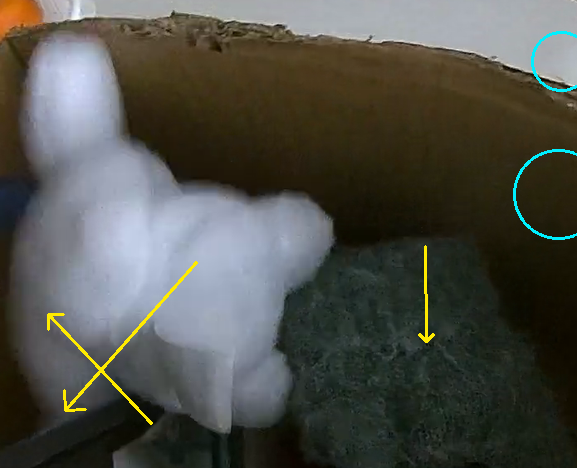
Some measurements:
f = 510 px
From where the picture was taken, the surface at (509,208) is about 5.1 inches away.
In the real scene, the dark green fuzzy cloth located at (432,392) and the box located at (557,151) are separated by 2.6 inches, point to point.
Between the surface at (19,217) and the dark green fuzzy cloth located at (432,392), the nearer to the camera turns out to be the dark green fuzzy cloth located at (432,392).
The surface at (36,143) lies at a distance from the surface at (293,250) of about 3.3 inches.
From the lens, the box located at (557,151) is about 4.1 inches away.
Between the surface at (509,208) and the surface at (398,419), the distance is 2.5 inches.
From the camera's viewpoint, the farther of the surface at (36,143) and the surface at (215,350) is the surface at (36,143).
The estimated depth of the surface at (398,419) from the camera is 4.5 inches.
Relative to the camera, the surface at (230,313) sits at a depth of 4.8 inches.
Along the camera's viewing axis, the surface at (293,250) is 5.4 inches out.
